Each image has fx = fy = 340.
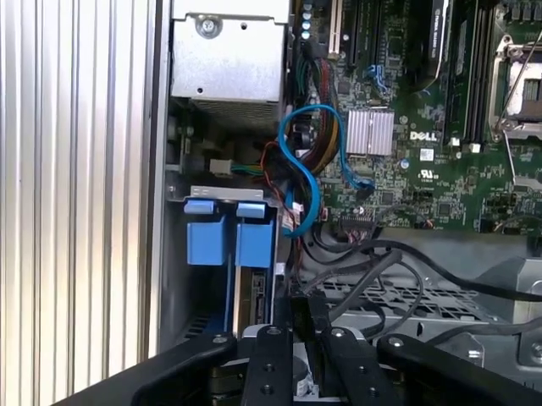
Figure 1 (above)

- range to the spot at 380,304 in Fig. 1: 28.5 cm
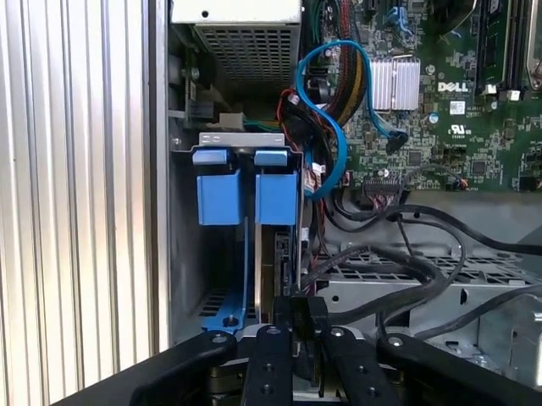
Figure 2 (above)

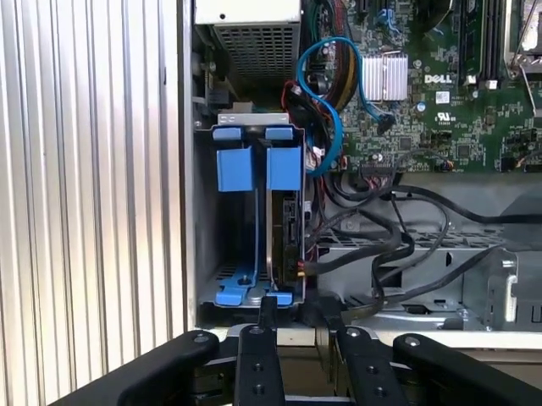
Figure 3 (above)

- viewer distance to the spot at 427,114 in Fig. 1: 32.5 cm
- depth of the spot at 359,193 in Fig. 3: 33.7 cm
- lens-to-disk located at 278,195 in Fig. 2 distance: 17.3 cm
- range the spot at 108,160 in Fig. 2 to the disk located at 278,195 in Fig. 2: 23.6 cm
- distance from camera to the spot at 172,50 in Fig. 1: 18.9 cm
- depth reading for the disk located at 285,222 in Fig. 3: 21.5 cm
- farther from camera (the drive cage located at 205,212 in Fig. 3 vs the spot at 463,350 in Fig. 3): the drive cage located at 205,212 in Fig. 3
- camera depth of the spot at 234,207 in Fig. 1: 21.4 cm
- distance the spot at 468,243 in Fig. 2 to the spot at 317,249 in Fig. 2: 14.3 cm
